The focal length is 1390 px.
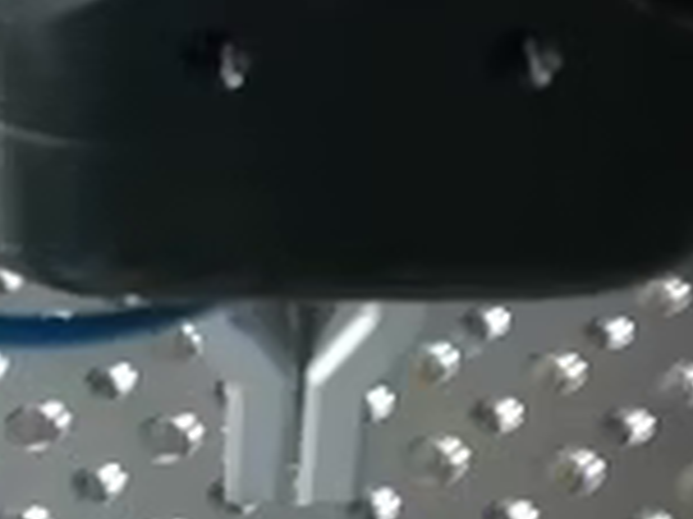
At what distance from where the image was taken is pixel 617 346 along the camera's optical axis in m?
0.233

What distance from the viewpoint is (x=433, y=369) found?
0.731 ft

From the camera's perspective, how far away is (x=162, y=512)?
0.194 m

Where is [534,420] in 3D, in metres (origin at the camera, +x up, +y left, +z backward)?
(-0.025, -0.029, -0.218)

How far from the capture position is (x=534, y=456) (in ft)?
0.695

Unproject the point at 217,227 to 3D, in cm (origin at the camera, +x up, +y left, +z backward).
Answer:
(0.2, 0.8, -8.5)

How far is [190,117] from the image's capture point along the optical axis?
79 millimetres

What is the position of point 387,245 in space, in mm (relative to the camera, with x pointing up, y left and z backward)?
(1, -3, -87)

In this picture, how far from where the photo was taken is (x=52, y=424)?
0.206m

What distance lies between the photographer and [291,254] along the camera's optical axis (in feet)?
0.285

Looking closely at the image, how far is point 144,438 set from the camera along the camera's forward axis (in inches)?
8.10

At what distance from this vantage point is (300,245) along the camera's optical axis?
3.40 inches

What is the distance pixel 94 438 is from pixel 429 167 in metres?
0.130
